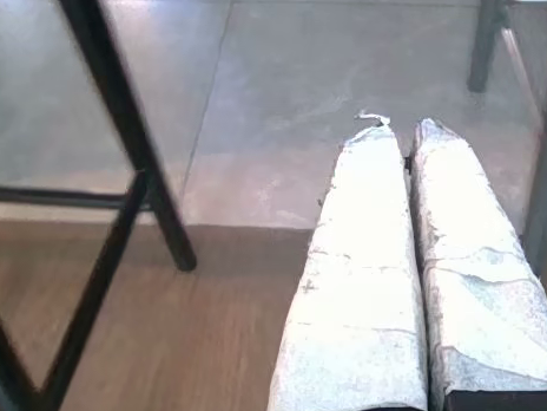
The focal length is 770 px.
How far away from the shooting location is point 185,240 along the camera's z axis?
3.127 feet

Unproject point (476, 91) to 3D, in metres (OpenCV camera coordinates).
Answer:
(0.336, -0.187, 1.231)

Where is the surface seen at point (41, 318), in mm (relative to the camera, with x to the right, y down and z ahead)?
(-277, 136, 953)

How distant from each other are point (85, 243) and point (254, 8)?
63.0 cm

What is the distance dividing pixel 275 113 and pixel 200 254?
1.008 ft

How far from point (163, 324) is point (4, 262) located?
0.242 metres

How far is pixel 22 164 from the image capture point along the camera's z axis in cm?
115.7

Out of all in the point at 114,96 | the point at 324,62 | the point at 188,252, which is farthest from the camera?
the point at 324,62

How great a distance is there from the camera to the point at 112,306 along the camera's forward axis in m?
0.962

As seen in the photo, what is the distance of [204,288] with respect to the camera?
970mm

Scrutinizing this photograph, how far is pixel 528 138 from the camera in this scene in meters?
1.146

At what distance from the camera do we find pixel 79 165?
1147mm

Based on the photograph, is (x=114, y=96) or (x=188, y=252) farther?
(x=188, y=252)

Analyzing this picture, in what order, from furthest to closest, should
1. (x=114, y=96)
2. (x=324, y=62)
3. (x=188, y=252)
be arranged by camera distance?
1. (x=324, y=62)
2. (x=188, y=252)
3. (x=114, y=96)

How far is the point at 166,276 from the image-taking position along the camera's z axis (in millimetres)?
990

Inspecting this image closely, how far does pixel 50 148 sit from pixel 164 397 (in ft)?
1.590

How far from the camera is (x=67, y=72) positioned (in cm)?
132.6

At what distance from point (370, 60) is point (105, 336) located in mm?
668

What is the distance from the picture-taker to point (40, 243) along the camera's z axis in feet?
3.421

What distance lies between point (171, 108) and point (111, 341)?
0.451m

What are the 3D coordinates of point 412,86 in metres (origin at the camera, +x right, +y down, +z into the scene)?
(0.232, -0.197, 1.252)
